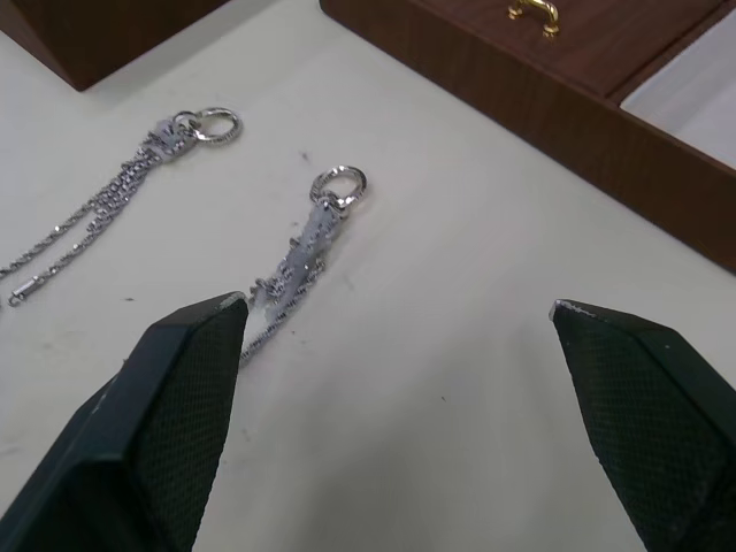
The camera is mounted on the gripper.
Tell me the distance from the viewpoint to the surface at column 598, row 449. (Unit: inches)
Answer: 3.3
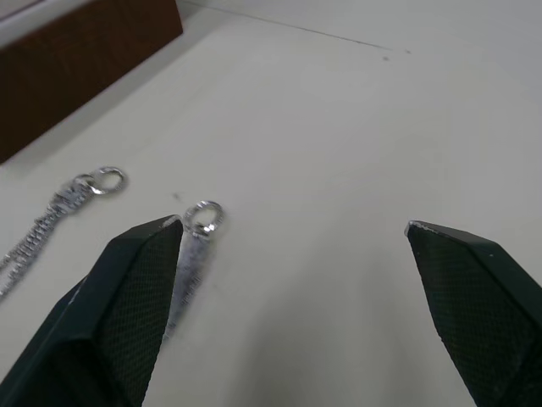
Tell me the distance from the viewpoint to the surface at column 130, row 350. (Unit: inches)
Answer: 2.5
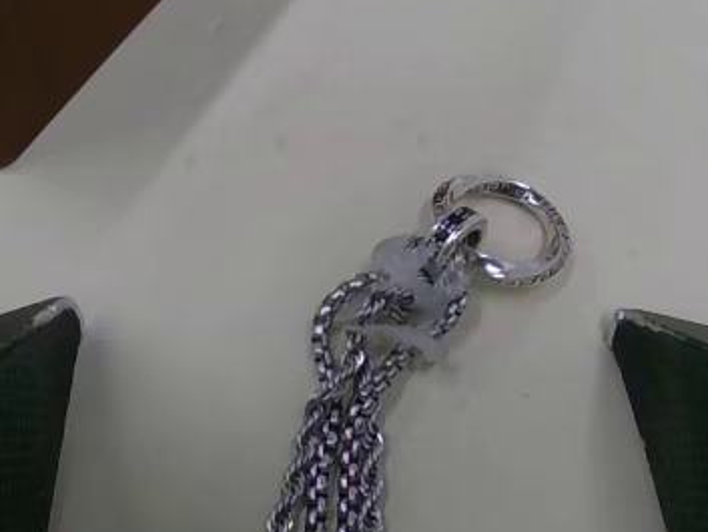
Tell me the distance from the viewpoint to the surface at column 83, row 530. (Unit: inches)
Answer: 3.5
